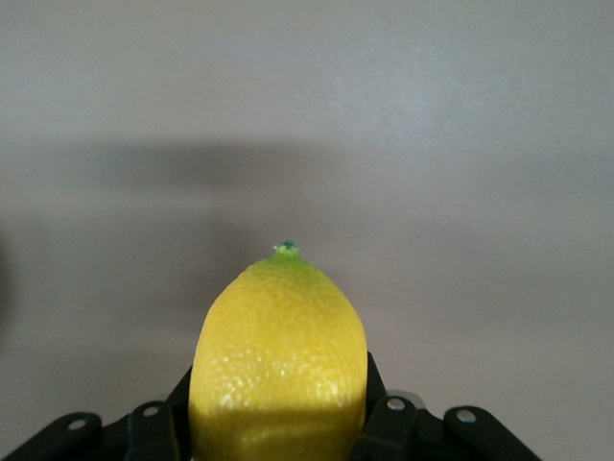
Relative to the camera, the spot at pixel <267, 443> sits at a depth of 10.1 cm.
Taking depth into account, the spot at pixel <142, 35> and the spot at pixel <214, 175> are 9.5 cm apart.
The spot at pixel <142, 35> sits 22.7 cm from the camera.
